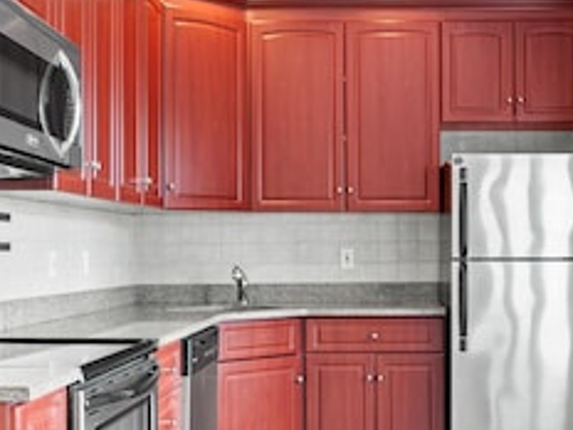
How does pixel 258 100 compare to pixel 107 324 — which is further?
pixel 258 100

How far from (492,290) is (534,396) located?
533mm

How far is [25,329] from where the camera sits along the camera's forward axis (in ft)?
11.6

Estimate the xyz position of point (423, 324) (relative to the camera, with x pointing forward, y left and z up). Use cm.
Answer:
(452, -67, -54)

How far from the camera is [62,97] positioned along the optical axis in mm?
2970

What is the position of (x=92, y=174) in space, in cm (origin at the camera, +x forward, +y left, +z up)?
(361, 72, 15)

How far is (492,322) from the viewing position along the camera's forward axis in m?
4.28

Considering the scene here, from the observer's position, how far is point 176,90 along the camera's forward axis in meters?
4.65

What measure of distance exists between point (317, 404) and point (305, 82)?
1.63m

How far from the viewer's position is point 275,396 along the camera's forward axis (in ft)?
14.6

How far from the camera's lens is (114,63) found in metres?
3.89

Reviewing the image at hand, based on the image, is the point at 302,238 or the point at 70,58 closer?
the point at 70,58

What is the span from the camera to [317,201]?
483cm

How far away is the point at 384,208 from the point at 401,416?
106 cm

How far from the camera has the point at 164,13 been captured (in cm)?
467

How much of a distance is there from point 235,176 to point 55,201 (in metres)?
1.18

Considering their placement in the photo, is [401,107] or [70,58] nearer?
[70,58]

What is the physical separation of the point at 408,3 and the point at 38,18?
2.46 meters

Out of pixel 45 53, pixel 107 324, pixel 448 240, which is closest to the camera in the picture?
pixel 45 53

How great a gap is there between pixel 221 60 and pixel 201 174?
60 cm

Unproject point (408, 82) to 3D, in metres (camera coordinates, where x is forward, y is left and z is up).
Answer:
(4.81, -0.63, 0.67)

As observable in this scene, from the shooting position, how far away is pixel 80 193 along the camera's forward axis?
3.47 metres

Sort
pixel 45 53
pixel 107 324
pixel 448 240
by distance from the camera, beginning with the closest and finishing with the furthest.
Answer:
1. pixel 45 53
2. pixel 107 324
3. pixel 448 240
